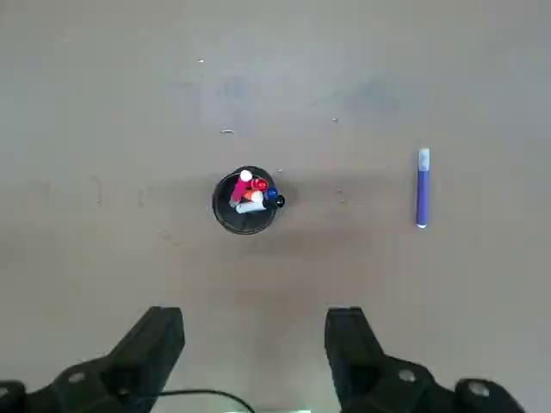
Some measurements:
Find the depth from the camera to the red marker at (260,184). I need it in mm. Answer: Approx. 419 millimetres.
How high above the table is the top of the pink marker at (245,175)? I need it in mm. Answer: Approx. 126 millimetres.
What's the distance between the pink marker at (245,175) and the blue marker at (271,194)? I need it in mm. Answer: Approx. 42 millimetres.
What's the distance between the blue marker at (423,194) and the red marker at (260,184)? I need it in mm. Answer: Approx. 294 millimetres.
